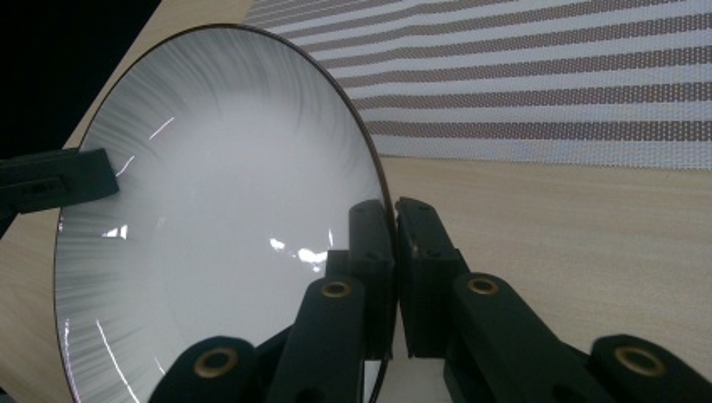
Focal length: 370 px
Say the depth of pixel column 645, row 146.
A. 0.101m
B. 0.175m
B
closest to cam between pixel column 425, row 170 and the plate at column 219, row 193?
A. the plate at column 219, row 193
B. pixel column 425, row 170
A
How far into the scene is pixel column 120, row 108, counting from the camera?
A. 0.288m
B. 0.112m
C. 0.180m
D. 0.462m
C
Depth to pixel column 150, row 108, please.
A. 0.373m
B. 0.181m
B
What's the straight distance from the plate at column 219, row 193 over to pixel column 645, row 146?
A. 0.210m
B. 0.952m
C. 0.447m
A
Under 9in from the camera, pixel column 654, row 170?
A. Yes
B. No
A
